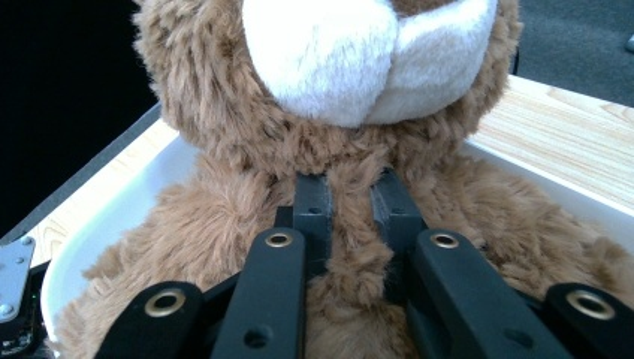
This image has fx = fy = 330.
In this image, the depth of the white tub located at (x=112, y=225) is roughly 19 cm.
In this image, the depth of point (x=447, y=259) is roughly 7 cm.
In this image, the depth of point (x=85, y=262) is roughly 18 cm.
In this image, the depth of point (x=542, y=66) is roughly 112 cm.
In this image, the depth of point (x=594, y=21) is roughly 117 cm.
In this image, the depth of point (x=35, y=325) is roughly 23 cm.
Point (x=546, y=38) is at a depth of 118 cm.
